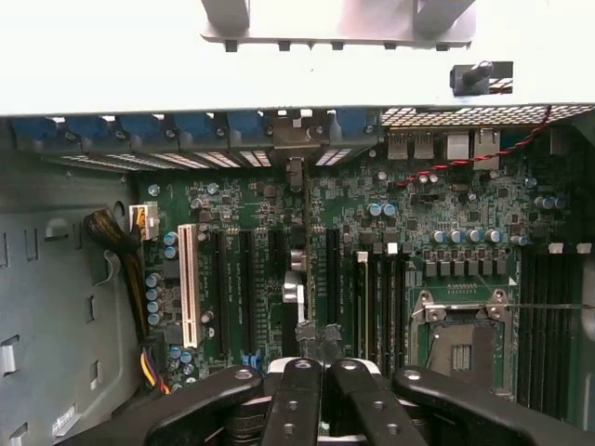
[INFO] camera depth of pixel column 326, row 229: 262 mm.
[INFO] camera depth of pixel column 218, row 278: 266 mm.
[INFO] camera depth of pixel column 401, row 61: 111 mm.
